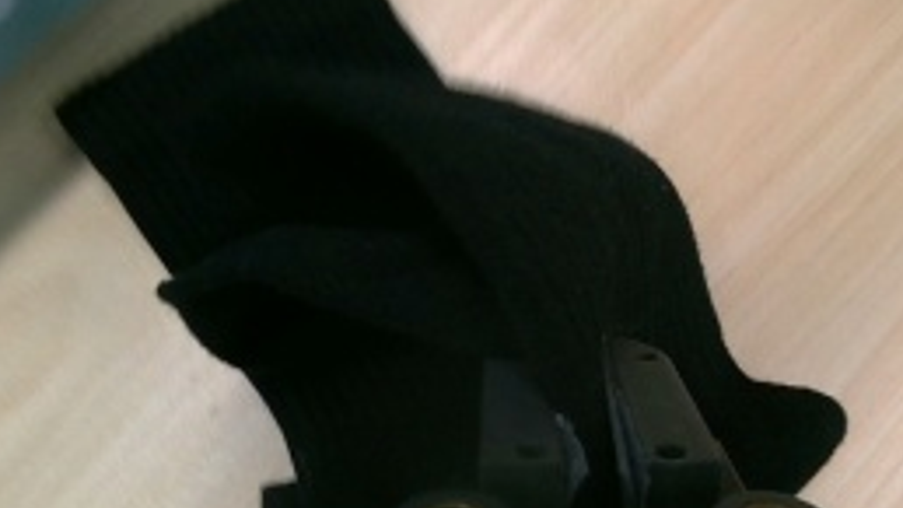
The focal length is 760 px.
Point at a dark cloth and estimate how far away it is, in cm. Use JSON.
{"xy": [341, 190], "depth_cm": 16.6}
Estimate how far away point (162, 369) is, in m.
0.163
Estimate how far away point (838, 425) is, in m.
0.178
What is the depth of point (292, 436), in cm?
16.4
